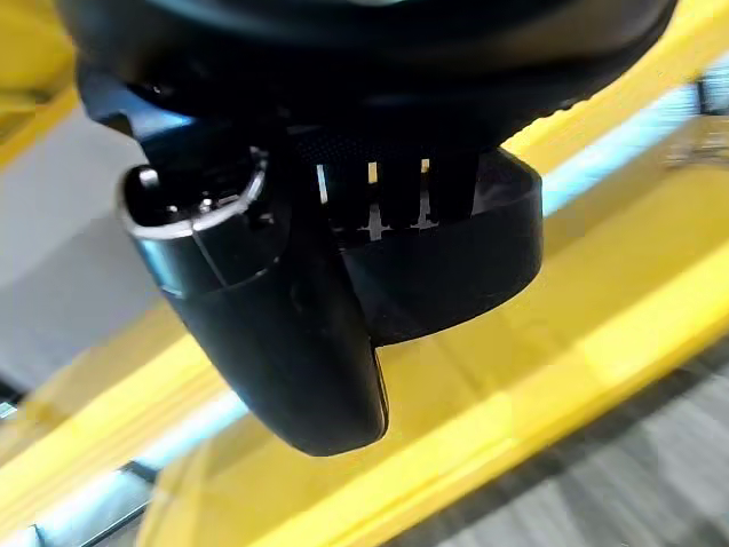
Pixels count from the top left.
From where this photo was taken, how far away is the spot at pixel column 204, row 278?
5.4 centimeters.

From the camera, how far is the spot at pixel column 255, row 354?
Approximately 6.2 centimeters.

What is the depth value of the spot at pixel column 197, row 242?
It's 5.1 centimeters away.

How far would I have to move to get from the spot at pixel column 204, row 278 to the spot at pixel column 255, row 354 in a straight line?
~1.7 centimeters

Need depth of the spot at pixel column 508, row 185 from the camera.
The depth is 8.7 centimeters.

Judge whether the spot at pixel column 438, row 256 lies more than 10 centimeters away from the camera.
no

